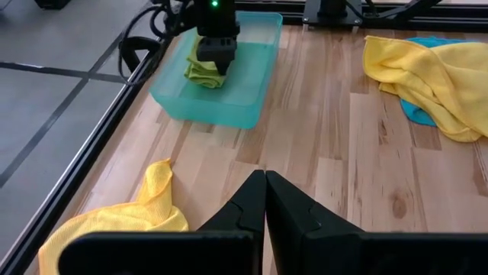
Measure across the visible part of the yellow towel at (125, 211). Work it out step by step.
Physical size ≈ 17.7 cm
Opposite edges: (51, 237), (171, 196)
Apparent size = √((171 − 51)² + (237 − 196)²) = 127 px
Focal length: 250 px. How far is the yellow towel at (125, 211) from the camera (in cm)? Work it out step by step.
Depth = focal length × physical size / apparent size = 250 × 17.7 / 127 = 34.8 cm
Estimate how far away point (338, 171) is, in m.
0.369
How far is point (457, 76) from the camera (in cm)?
38.1
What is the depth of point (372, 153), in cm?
38.0
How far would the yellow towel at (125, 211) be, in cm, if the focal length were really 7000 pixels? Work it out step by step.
Depth = focal length × physical size / apparent size = 7000 × 17.7 / 127 = 975.6 cm
